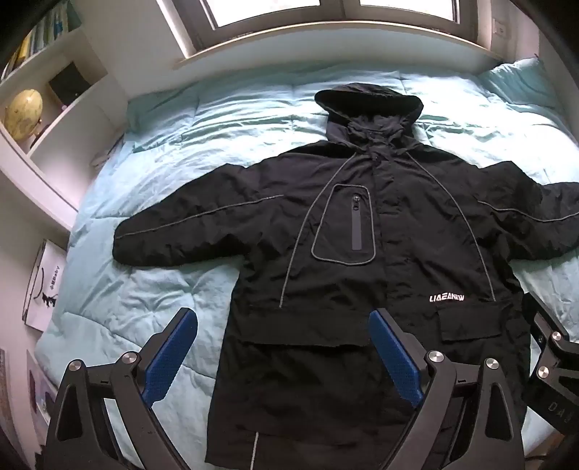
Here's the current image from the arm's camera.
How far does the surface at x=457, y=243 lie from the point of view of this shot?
around 30.8 centimeters

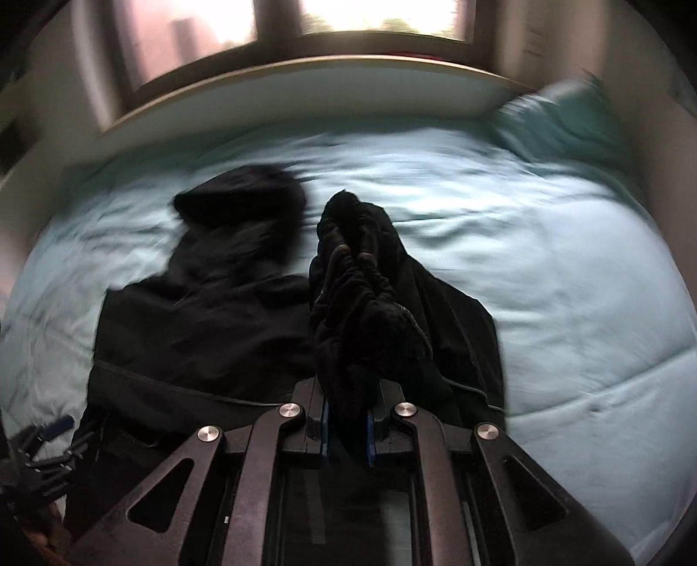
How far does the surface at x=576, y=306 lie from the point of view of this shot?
around 27.3 centimeters

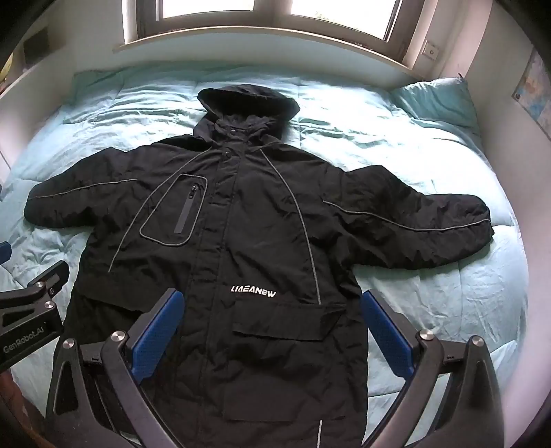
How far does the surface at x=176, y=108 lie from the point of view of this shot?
around 53.7 centimeters

